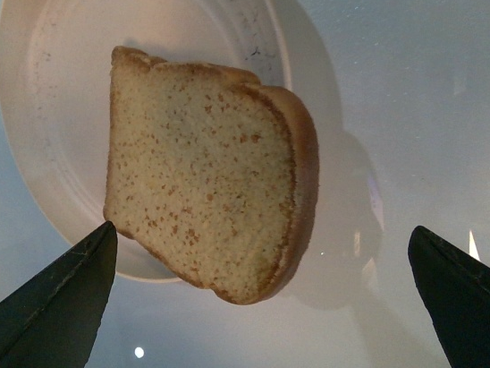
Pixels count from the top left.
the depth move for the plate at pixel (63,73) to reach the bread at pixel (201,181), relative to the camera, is closer
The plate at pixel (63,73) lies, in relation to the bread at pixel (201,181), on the left side of it in the image.
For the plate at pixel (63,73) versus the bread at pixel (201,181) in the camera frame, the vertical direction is up.
